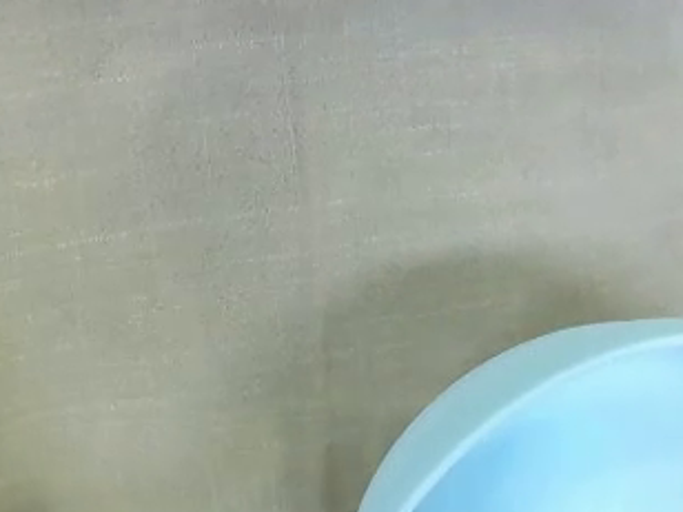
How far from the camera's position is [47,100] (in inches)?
5.62

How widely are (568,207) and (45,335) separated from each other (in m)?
0.114

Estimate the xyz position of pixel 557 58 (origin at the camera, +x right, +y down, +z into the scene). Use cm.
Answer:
(4.6, -4.2, 16.4)

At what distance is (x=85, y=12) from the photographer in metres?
0.138

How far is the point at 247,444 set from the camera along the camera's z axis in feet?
0.546

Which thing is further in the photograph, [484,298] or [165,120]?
[484,298]

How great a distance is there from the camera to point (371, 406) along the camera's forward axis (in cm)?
17.0

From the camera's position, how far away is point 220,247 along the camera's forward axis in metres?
0.158

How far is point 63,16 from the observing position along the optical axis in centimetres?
13.7

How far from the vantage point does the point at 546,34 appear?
0.162 metres

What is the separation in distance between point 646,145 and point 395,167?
5.9 cm

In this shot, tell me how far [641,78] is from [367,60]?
6.3cm

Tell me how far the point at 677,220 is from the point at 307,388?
0.094 meters

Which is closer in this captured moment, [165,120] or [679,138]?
[165,120]

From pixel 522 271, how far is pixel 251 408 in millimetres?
65

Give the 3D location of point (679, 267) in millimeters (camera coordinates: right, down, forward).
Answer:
(80, 2, 180)

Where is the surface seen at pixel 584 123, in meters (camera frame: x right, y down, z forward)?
(0.052, -0.029, 0.168)

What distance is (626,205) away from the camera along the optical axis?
0.570 ft

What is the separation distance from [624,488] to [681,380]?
2.6 cm

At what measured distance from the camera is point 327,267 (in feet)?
0.533

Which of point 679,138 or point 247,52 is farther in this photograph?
point 679,138
